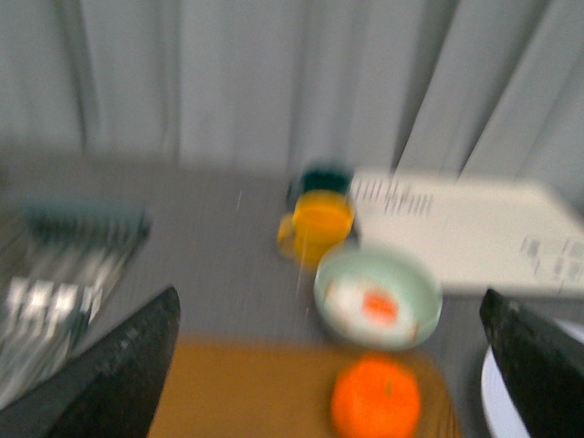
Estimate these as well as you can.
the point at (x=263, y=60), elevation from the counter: 18 centimeters
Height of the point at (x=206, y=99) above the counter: 10 centimeters
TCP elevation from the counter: 26 centimeters
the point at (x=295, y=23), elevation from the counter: 23 centimeters
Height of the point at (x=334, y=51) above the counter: 20 centimeters
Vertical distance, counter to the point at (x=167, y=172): 0 centimeters
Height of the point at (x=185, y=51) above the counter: 18 centimeters
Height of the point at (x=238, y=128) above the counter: 6 centimeters
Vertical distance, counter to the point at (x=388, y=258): 4 centimeters
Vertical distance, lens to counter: 34 centimeters
